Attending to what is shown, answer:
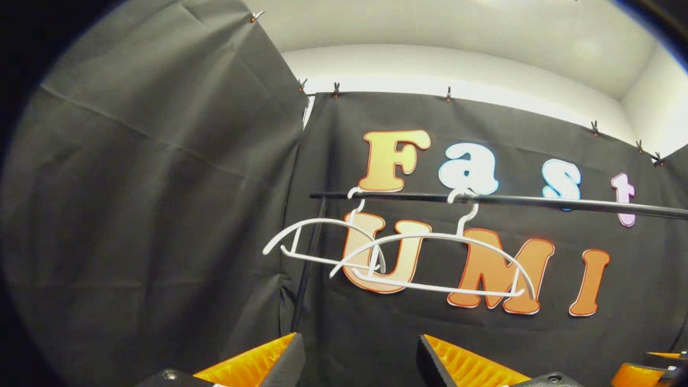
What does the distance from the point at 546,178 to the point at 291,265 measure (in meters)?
1.114

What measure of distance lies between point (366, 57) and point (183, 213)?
7.708 feet

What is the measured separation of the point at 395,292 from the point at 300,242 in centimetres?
45.7

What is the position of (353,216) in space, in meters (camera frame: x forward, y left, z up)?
(0.832, -0.031, -0.087)

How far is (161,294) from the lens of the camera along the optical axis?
46.4cm

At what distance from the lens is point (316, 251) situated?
0.979 m

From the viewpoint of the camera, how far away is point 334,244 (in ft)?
3.164

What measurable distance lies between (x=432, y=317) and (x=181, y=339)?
0.815m

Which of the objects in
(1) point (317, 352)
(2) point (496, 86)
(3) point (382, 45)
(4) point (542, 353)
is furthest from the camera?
(3) point (382, 45)

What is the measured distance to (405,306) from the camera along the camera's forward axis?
74.7 cm

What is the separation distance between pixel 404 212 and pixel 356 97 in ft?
2.419

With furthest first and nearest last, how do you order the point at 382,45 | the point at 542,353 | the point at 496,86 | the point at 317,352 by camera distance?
the point at 382,45, the point at 496,86, the point at 317,352, the point at 542,353

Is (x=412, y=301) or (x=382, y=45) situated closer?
(x=412, y=301)

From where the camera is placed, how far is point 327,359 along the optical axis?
770mm

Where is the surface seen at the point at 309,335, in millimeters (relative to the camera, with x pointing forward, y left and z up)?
(855, 159, -654)

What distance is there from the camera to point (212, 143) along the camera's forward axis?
67.8 centimetres

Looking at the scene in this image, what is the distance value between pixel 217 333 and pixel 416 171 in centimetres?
99.7

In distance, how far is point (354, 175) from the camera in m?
1.015

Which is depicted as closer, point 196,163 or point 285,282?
point 196,163

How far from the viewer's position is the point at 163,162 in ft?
1.672

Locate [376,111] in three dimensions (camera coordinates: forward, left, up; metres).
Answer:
(1.118, -0.146, 0.451)

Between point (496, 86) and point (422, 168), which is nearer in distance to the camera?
point (422, 168)

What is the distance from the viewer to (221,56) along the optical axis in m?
0.627
